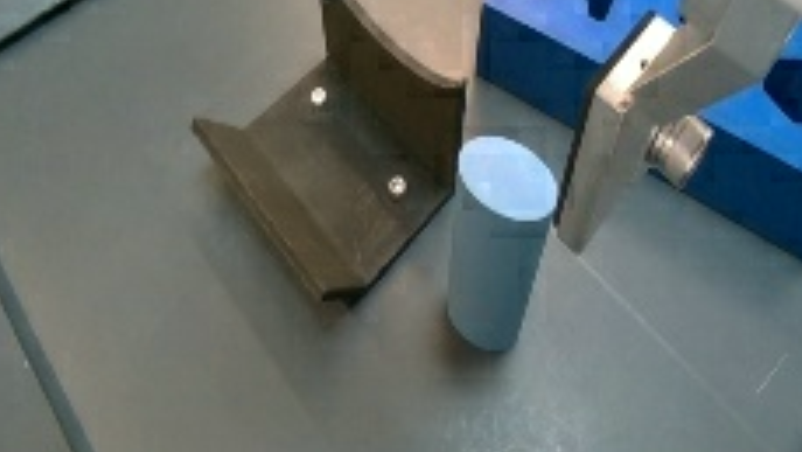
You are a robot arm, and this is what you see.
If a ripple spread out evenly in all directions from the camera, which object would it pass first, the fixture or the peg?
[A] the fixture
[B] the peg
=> [B] the peg
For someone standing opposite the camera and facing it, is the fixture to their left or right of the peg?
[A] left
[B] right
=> [B] right
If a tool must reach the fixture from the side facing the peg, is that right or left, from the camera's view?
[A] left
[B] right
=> [B] right
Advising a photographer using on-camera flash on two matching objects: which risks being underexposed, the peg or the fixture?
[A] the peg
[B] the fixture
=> [B] the fixture
